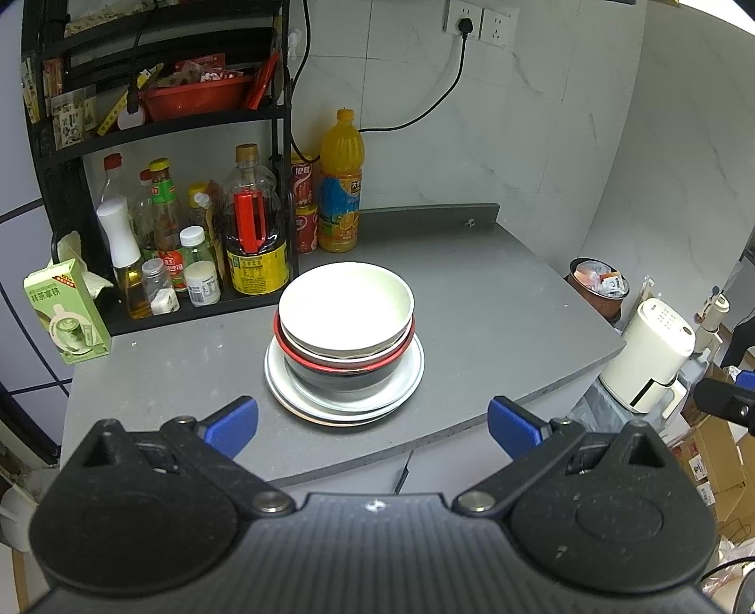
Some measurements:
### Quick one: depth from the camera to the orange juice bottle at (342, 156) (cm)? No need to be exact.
57

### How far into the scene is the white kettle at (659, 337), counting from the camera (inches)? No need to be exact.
25

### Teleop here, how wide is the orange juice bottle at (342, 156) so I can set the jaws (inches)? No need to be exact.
3

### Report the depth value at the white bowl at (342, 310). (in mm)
390

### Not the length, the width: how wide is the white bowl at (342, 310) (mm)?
148

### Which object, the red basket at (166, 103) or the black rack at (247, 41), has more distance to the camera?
black rack

